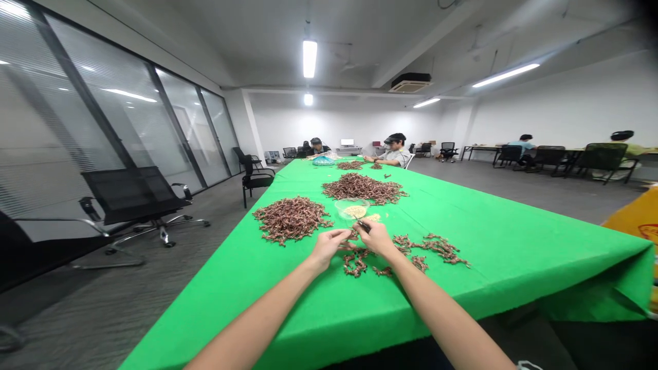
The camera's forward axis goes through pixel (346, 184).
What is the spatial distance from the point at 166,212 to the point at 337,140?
583.8 cm

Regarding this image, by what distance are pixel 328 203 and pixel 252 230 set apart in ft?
1.14

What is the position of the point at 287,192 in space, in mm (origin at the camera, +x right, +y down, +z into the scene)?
(-359, 67, 990)

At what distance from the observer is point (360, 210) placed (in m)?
0.68

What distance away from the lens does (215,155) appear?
5.80m

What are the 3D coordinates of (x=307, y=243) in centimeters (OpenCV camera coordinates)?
(-11.9, 23.8, 48.9)

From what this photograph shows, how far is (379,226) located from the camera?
411mm

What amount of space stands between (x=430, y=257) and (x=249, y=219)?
0.65 metres

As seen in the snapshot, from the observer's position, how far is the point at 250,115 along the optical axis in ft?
15.63

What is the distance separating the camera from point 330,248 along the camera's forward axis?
36.5 cm

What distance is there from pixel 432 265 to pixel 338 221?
33.7 cm

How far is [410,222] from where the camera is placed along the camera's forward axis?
595 mm

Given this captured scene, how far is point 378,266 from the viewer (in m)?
0.39

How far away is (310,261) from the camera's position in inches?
13.03

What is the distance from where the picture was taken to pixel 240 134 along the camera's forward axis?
4496 mm

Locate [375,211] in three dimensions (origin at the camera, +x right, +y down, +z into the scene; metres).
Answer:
(0.123, 0.157, 0.695)

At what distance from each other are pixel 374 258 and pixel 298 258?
19.8cm

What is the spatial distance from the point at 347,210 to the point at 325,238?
0.29 metres
